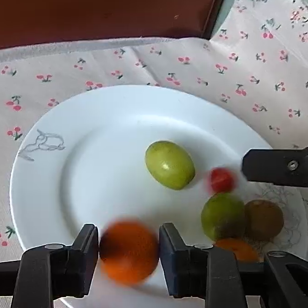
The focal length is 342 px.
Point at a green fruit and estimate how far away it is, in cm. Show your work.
Location: (169, 164)
Endpoints: (150, 145), (189, 183)
Apparent size = sqrt((189 - 150)**2 + (183 - 145)**2) = 54 px
Actual size ~ 3.7 cm
Depth = focal length * actual size / apparent size = 342 * 3.7 / 54 = 23.4 cm
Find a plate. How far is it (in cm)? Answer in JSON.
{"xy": [84, 126], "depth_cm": 24.8}
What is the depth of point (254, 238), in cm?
20.5
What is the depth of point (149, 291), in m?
0.177
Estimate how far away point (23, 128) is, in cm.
24.8
